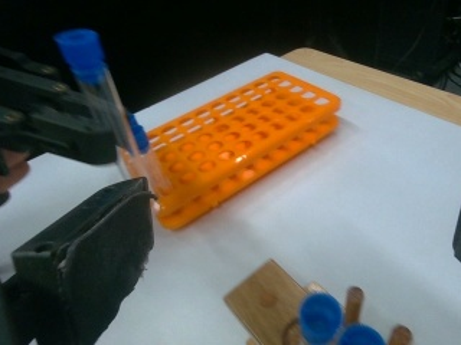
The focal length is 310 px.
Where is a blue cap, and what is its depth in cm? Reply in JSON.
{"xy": [78, 42], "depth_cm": 13.4}
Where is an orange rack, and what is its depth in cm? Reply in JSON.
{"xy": [218, 147], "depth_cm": 33.3}
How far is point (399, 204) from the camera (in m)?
0.301
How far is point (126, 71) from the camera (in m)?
0.970
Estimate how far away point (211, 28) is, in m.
1.156
